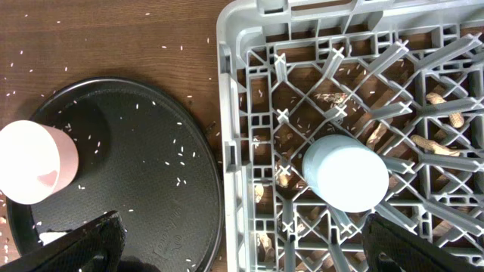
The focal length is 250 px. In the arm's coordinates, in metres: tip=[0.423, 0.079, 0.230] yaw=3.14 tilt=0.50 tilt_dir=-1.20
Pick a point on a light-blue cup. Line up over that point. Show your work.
Light-blue cup: pixel (345, 172)
Spot straight below the gripper: (274, 168)
Offset right in the image ≈ 0.065 m
Offset up in the image ≈ 0.008 m
Image right, in the arm's axes = (cos(yaw), sin(yaw)) = (cos(3.14), sin(3.14)) = (-1.000, 0.002)
Image up, in the arm's axes = (-sin(yaw), cos(yaw)) = (-0.002, -1.000)
Move = offset right × image right + offset up × image up = 0.065 × (-1.000, 0.002) + 0.008 × (-0.002, -1.000) = (-0.065, -0.008) m
Target = tip + move = (0.423, 0.079) + (-0.065, -0.008) = (0.358, 0.071) m
Length of the move = √((-0.065)² + (-0.008)²) = 0.065 m
Already lined up (within 0.02 m)? 0.065 ≥ 0.02, so no
